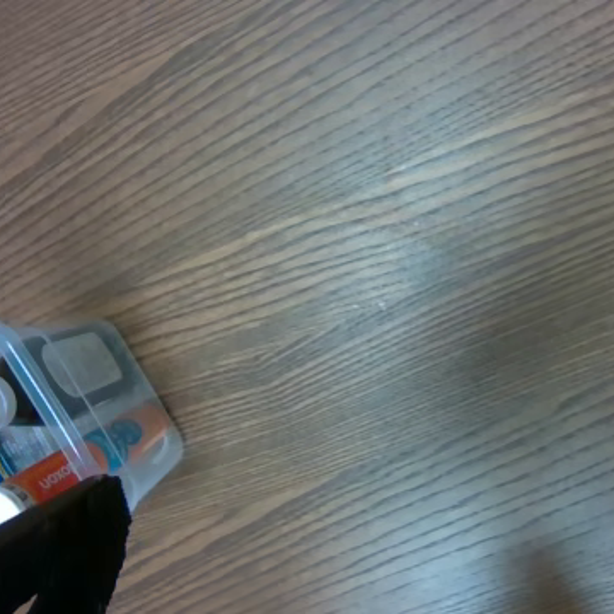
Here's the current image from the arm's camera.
(1) In which lateral direction, left or right, does the container at column 67, row 364 sit relative to the gripper?
(1) right
(2) left
Solution: (2)
(2) Is the container at column 67, row 364 beyond where the jaws end up after a 10 in advance along their pointing direction?
(1) Yes
(2) No
Solution: (2)
